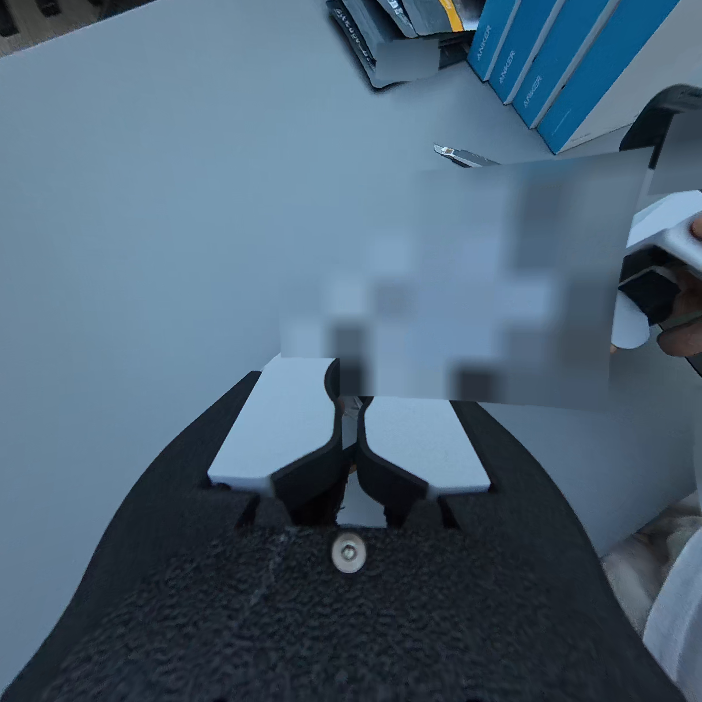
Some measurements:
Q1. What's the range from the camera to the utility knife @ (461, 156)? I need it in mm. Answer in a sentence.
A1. The utility knife @ (461, 156) lies at roughly 316 mm from the camera.

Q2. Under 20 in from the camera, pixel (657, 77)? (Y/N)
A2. Y

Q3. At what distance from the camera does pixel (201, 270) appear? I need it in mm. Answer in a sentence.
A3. Along the camera's viewing axis, pixel (201, 270) is 292 mm out.

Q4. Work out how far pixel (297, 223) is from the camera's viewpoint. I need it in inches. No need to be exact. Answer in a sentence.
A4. The depth of pixel (297, 223) is 12 in.

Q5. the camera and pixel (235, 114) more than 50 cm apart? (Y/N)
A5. N

